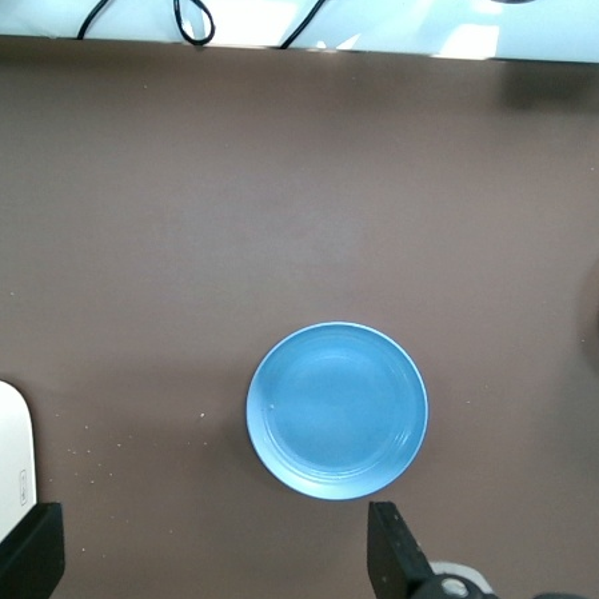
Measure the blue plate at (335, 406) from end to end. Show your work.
Physical size ≈ 19.7 cm
Edges: (247, 411), (427, 411)
Apparent size = 427 - 247 = 180 px
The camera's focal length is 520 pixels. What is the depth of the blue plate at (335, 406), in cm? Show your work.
Depth = focal length * physical size / apparent size = 520 * 19.7 / 180 = 56.9 cm
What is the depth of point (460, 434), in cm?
58.9
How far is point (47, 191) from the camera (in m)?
0.584
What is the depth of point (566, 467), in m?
0.589
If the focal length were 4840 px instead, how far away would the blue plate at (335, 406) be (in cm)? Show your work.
Depth = focal length * physical size / apparent size = 4840 * 19.7 / 180 = 529.7 cm
